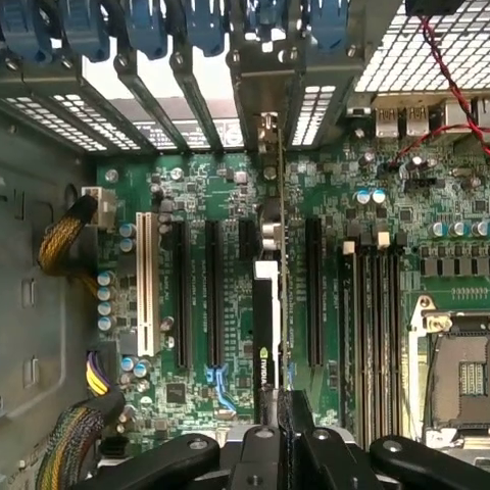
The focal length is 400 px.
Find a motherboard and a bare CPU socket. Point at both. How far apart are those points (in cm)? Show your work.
Motherboard: pixel (232, 338), depth ≈ 25.0 cm
Bare CPU socket: pixel (473, 378), depth ≈ 24.3 cm
Gap across the image ≈ 14.9 cm
Depth gap = 25.0 - 24.3 = 0.7 cm
Total distance = √(gap across the image² + depth gap²) = √(14.9² + 0.7²) = 14.9 cm
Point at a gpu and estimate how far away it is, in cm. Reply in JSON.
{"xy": [272, 306], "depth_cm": 18.3}
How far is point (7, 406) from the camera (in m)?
0.176
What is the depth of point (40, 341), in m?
0.203
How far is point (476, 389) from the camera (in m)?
0.243
